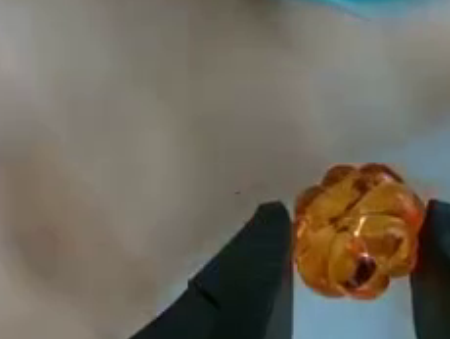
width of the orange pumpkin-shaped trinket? 20 millimeters.
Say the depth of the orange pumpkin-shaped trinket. 98 millimeters.
